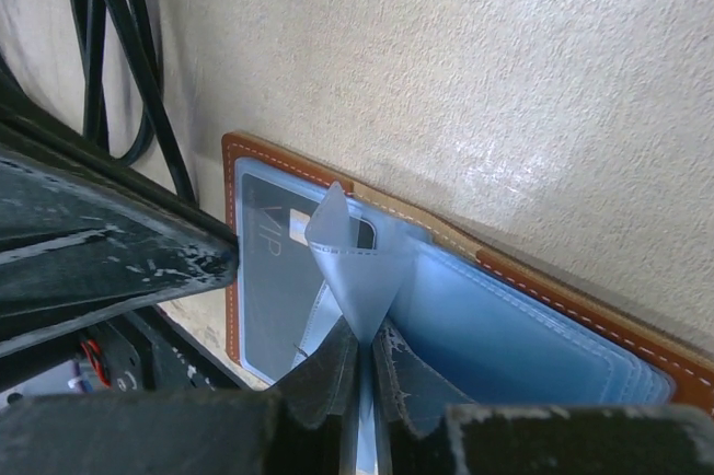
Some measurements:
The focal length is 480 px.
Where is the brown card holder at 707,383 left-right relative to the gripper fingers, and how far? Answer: right 68 mm
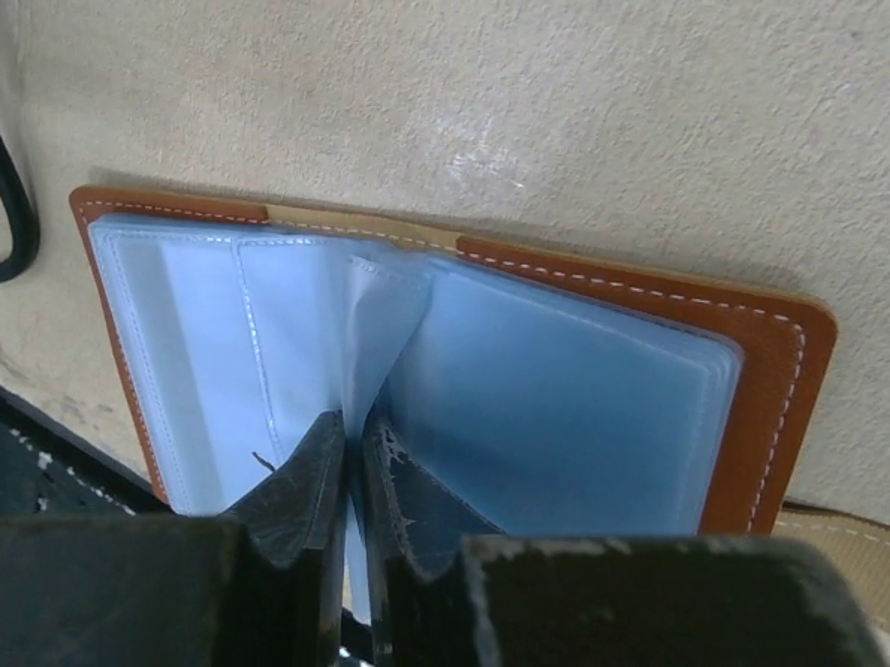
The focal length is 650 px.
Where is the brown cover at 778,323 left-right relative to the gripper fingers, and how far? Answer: right 63 mm
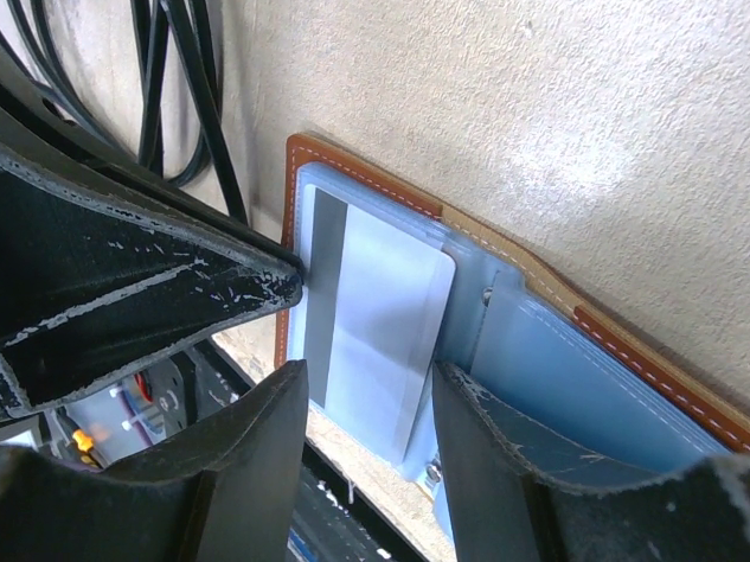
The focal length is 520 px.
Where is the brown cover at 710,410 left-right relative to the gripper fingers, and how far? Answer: right 67 mm
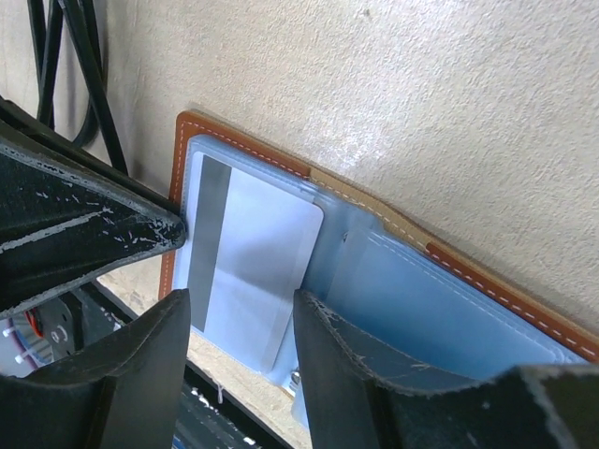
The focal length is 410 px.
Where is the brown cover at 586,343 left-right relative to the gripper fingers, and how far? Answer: right 85 mm
